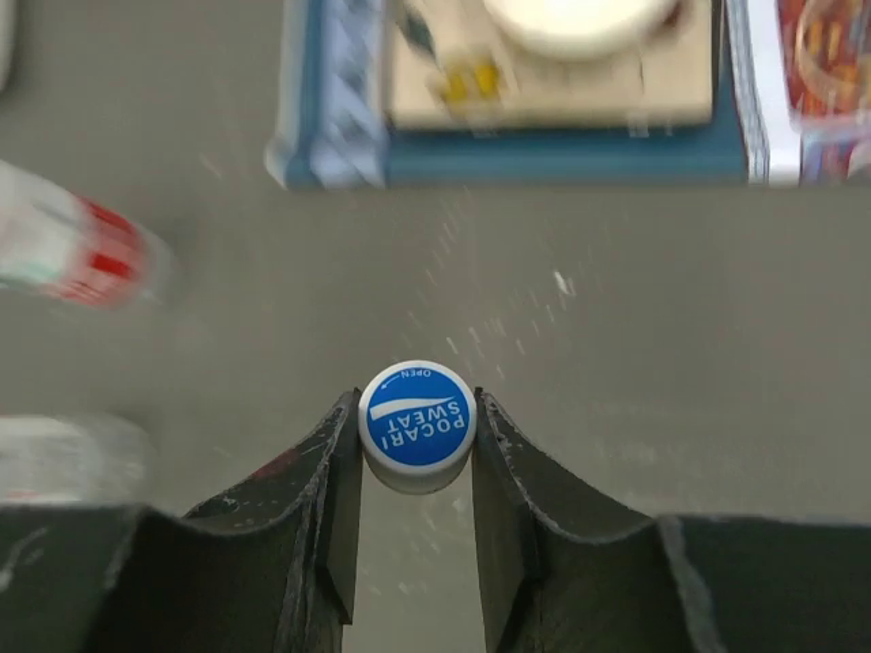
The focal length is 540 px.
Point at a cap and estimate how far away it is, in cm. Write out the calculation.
Position in the image: (418, 414)
Endpoints: (358, 427), (475, 427)
Apparent size = 475 - 358 = 117 px
Actual size ≈ 2.7 cm
Distance from the camera = focal length · actual size / apparent size = 540 · 2.7 / 117 = 12.5 cm
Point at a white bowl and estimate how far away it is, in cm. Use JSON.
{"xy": [551, 27], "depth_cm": 29.2}
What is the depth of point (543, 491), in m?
0.081
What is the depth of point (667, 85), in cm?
33.4
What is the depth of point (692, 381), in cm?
32.5
